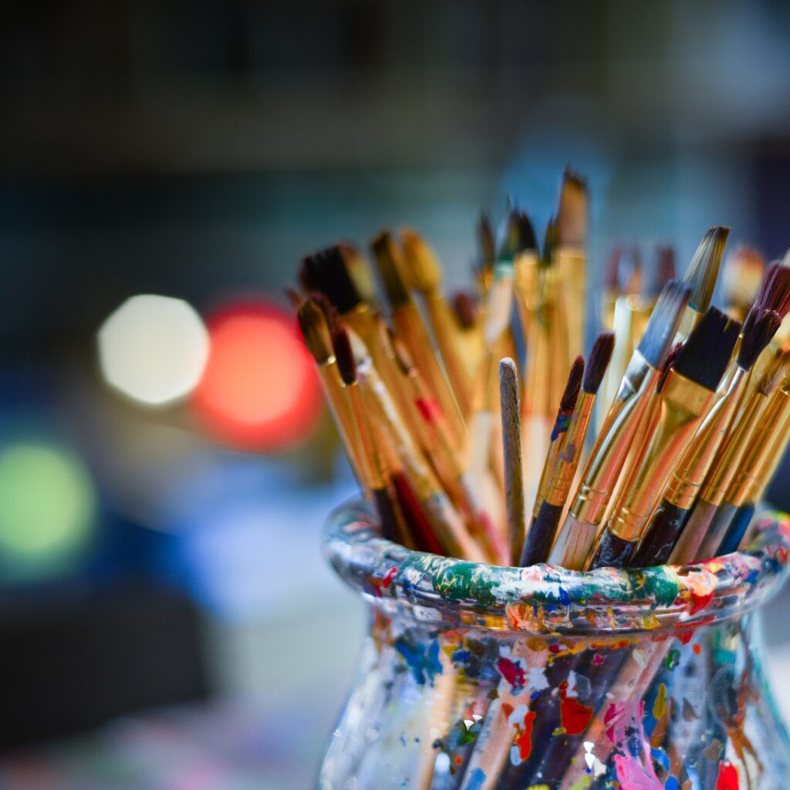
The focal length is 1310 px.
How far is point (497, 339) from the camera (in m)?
0.342
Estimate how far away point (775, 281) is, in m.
0.285
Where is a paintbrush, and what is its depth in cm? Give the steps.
Location: (625, 418)
Endpoints: (578, 551), (680, 283)
Size in the image = sqrt((680 - 578)**2 + (551 - 283)**2) = 287 px
True size ~ 6.2 cm
Depth = focal length * true size / size in the image = 1310 * 6.2 / 287 = 28.3 cm
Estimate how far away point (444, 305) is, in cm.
37.0
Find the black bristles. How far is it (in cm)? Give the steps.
Location: (663, 323)
Endpoints: (649, 362), (680, 283)
Size in the image = sqrt((680 - 649)**2 + (362 - 283)**2) = 85 px
True size ~ 1.8 cm
Depth = focal length * true size / size in the image = 1310 * 1.8 / 85 = 27.7 cm
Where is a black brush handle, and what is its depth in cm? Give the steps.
Location: (660, 535)
Endpoints: (640, 567), (677, 505)
Size in the image = sqrt((677 - 640)**2 + (567 - 505)**2) = 72 px
True size ~ 1.6 cm
Depth = focal length * true size / size in the image = 1310 * 1.6 / 72 = 29.1 cm
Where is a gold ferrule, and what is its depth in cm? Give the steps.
Location: (660, 454)
Endpoints: (620, 537), (693, 383)
Size in the image = sqrt((693 - 620)**2 + (537 - 383)**2) = 170 px
True size ~ 3.6 cm
Depth = focal length * true size / size in the image = 1310 * 3.6 / 170 = 27.7 cm
